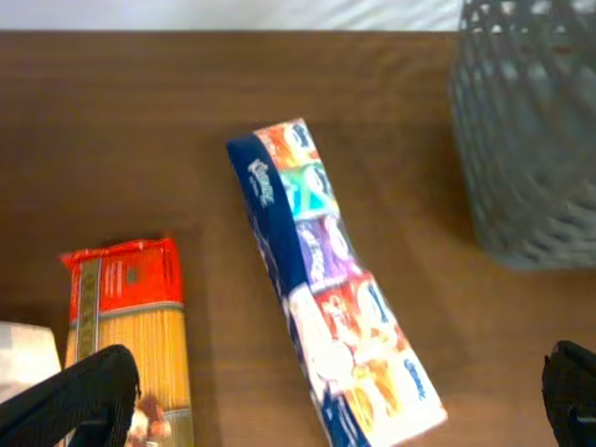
If this image were projected onto a thin translucent screen, which side of the multicoloured tissue pack seen at (375, 397) would the orange spaghetti pack seen at (127, 291) seem to be on, right or left, to someone standing beside the projector?
Answer:
left
If the orange spaghetti pack seen at (127, 291) slides left in the image, does the sideways gap between it and the multicoloured tissue pack seen at (375, 397) get smaller?
Answer:
no
Suppose the picture is drawn on a screen starting at its top row. Which shows up first, the orange spaghetti pack seen at (127, 291) or the multicoloured tissue pack seen at (375, 397)?
Answer:
the orange spaghetti pack
